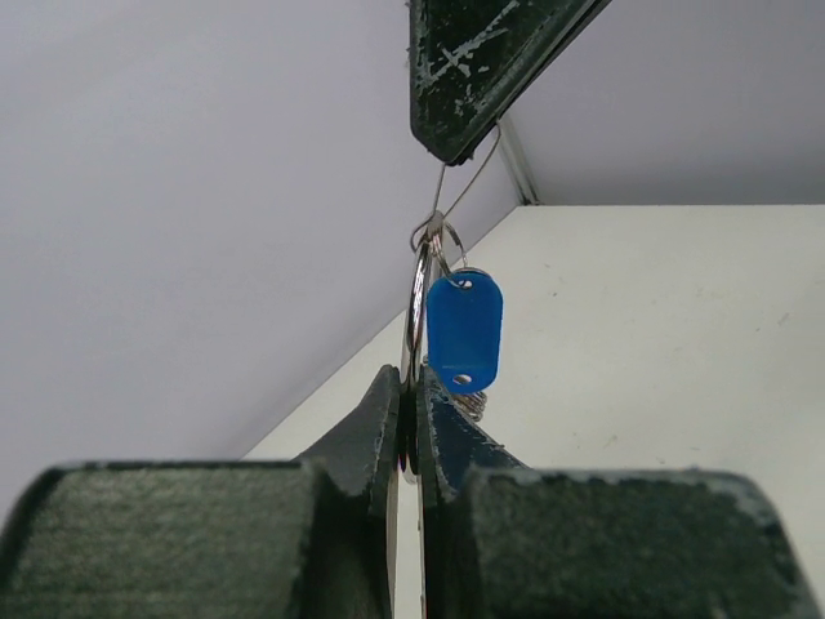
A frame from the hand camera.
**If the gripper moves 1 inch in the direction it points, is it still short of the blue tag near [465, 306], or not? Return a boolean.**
False

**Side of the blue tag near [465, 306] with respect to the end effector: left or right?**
Right.

